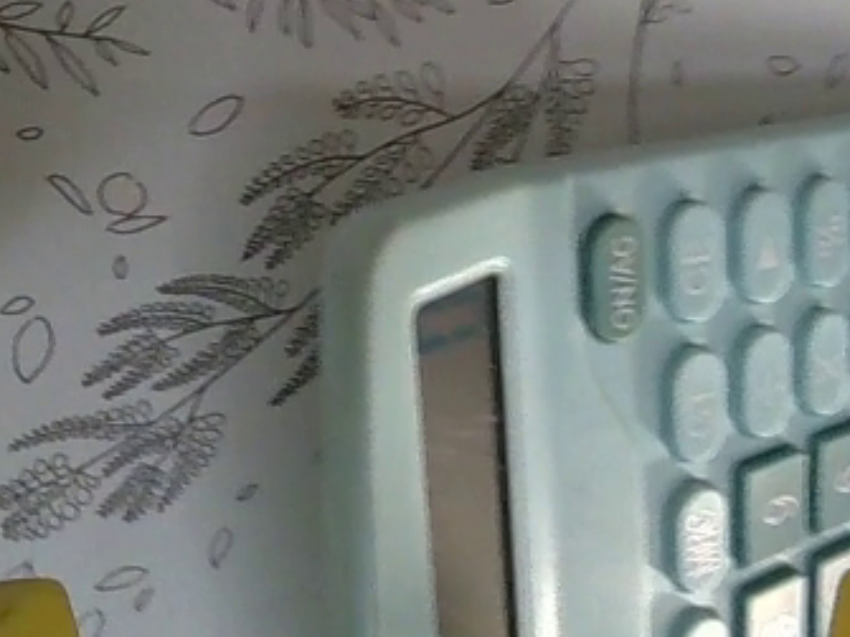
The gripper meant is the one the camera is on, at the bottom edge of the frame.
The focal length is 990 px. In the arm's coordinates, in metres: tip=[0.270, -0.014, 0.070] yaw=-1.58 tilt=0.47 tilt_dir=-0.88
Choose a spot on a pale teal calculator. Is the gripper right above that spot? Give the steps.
Pale teal calculator: pixel (742, 475)
Spot straight below the gripper: (385, 531)
Offset right in the image ≈ 0.063 m
Offset up in the image ≈ -0.009 m (measured parallel to the ground, though from here the point appears above the landing spot)
Image right, in the arm's axes = (cos(yaw), sin(yaw)) = (cos(-1.58), sin(-1.58)) = (-0.009, -1.000)
Image up, in the arm's axes = (-sin(yaw), cos(yaw)) = (1.000, -0.009)
Move = offset right × image right + offset up × image up = 0.063 × (-0.009, -1.000) + (-0.009) × (1.000, -0.009) = (-0.010, -0.063) m
Goal = tip + move = (0.270, -0.014) + (-0.010, -0.063) = (0.260, -0.077) m
Distance to move = √((-0.010)² + (-0.063)²) = 0.064 m
Lined up (within 0.02 m)? 0.064 ≥ 0.02, so no
